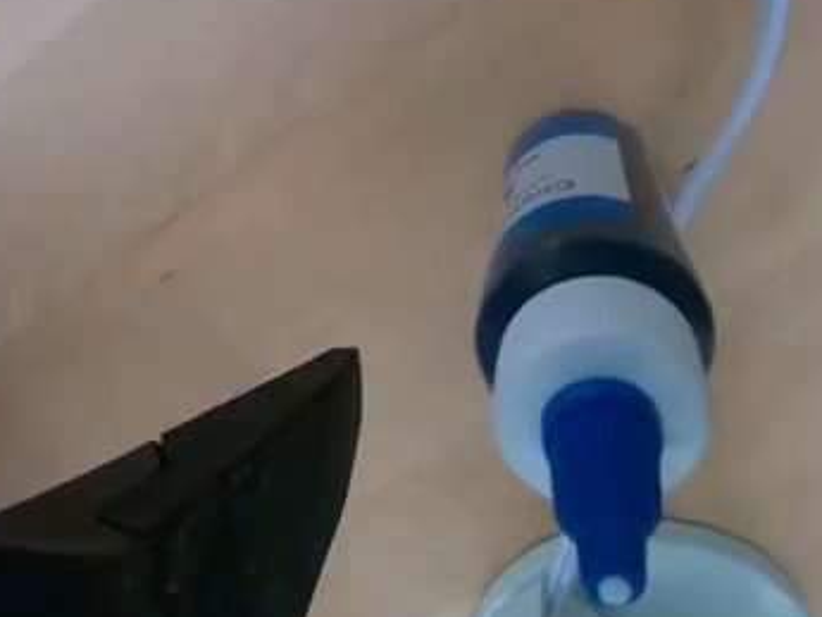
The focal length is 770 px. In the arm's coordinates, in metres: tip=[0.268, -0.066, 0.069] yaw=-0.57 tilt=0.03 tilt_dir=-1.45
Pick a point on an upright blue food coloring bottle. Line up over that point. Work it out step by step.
Upright blue food coloring bottle: at (589, 327)
Where the gripper would land: (581, 384)
Offset right in the picture: about -0.001 m
Offset up in the picture: about 0.015 m
Picture right, in the arm's axes = (cos(yaw), sin(yaw)) = (cos(-0.57), sin(-0.57)) = (0.842, -0.540)
Picture up, in the arm's axes = (-sin(yaw), cos(yaw)) = (0.540, 0.842)
Move = offset right * picture right + offset up * picture up = -0.001 * (0.842, -0.540) + 0.015 * (0.540, 0.842) = (0.007, 0.013) m
Goal = tip + move = (0.268, -0.066) + (0.007, 0.013) = (0.275, -0.053) m
Length of the move = sqrt(0.007^2 + 0.013^2) = 0.015 m
Lined up before the move (within 0.02 m)? 0.015 < 0.02, so yes
